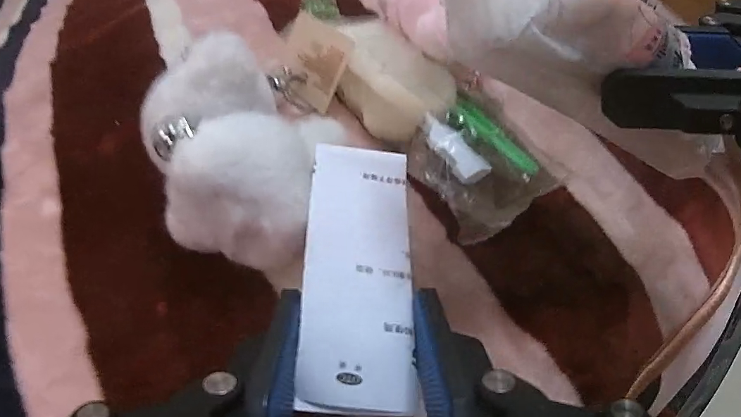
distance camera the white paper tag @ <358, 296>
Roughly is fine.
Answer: 12 cm from the camera.
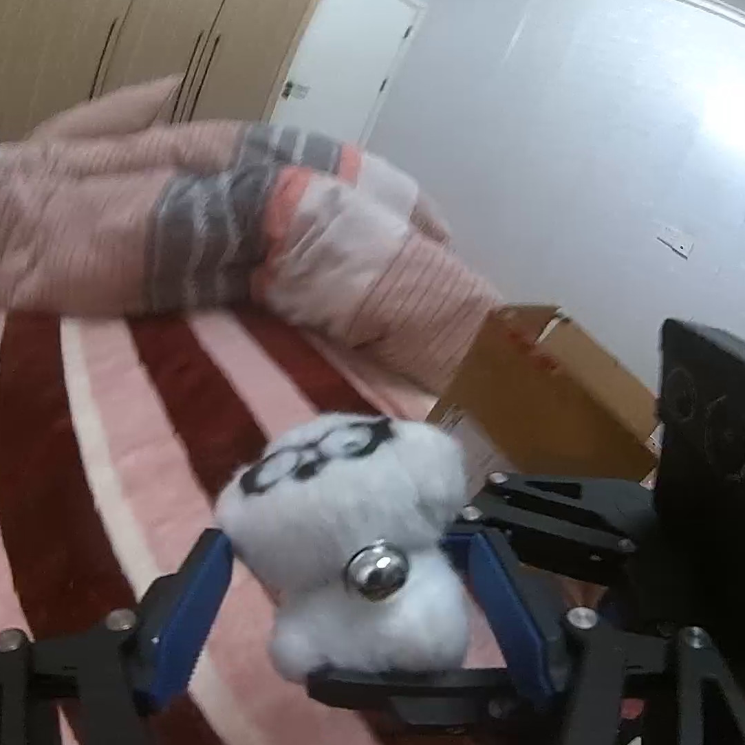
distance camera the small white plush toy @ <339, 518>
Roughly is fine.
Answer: 10 cm from the camera.
